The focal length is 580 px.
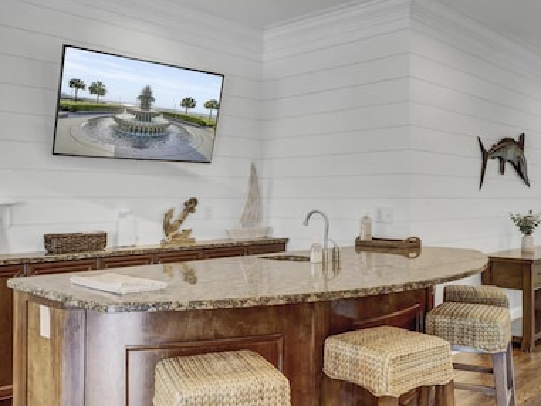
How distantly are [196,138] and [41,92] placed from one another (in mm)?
1248

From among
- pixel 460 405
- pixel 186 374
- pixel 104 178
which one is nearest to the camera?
pixel 186 374

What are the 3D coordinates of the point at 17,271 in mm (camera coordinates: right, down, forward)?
(-1446, 394, 3393)

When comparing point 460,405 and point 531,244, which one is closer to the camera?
point 460,405

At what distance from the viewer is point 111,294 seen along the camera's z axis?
197cm

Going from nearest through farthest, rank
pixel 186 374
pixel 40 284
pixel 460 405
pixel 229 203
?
pixel 186 374, pixel 40 284, pixel 460 405, pixel 229 203

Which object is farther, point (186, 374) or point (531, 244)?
point (531, 244)

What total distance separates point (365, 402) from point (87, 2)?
3.27 metres

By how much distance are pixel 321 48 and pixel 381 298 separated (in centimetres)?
287

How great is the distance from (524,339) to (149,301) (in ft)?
12.5

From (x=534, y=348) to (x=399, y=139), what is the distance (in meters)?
2.13

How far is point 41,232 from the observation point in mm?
3899

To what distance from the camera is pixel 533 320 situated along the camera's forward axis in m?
4.64

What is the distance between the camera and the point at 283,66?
5.19 meters

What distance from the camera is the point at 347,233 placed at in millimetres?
4664

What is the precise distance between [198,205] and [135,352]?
2806 millimetres

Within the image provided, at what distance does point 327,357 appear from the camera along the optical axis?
2250 mm

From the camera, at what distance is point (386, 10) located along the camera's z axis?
171 inches

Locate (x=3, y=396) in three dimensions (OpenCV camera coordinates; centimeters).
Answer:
(-151, 109, 336)

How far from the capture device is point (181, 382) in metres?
1.80

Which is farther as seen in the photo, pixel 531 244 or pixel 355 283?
pixel 531 244

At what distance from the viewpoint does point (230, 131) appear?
510 cm

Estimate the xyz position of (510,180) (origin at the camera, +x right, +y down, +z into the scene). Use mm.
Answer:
(2343, -215, 5540)
